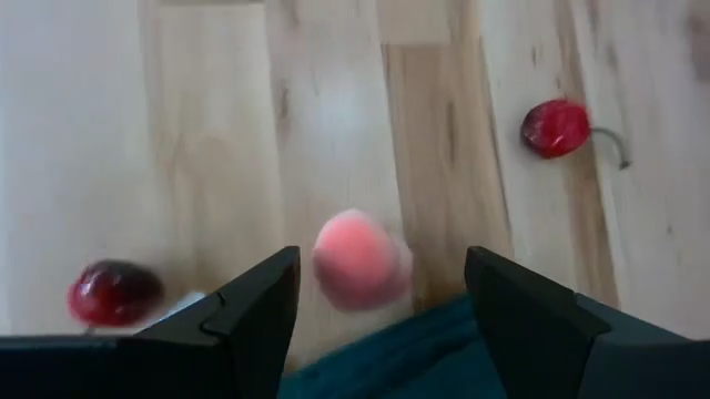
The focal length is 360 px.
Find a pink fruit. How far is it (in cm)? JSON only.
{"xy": [361, 261], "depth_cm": 10.7}
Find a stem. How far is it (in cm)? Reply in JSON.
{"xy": [618, 143], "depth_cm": 15.4}
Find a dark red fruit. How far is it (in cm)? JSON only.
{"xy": [113, 294], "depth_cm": 10.5}
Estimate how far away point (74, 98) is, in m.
0.125
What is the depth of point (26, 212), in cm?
12.0
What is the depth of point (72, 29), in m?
0.127
